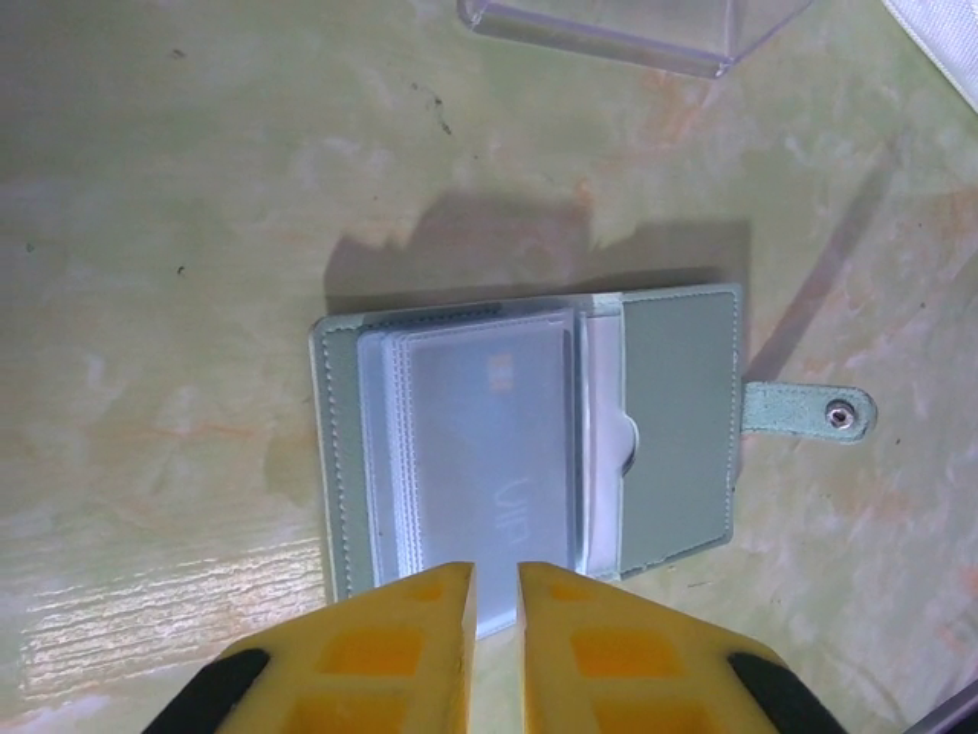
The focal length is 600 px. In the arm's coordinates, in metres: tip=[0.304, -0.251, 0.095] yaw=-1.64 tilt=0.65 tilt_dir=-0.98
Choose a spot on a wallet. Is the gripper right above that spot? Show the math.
Wallet: at (555, 428)
Spot straight below the gripper: (355, 448)
Offset right in the picture ≈ 0.062 m
Offset up in the picture ≈ -0.001 m
Picture right, in the arm's axes = (cos(yaw), sin(yaw)) = (cos(-1.64), sin(-1.64)) = (-0.069, -0.998)
Picture up, in the arm's axes = (-sin(yaw), cos(yaw)) = (0.998, -0.069)
Move = offset right * picture right + offset up * picture up = 0.062 * (-0.069, -0.998) + (-0.001) * (0.998, -0.069) = (-0.005, -0.062) m
New position = tip + move = (0.304, -0.251) + (-0.005, -0.062) = (0.299, -0.313) m
Length of the move = sqrt((-0.005)^2 + (-0.062)^2) = 0.062 m
Lined up (within 0.02 m)? 0.062 >= 0.02, so no
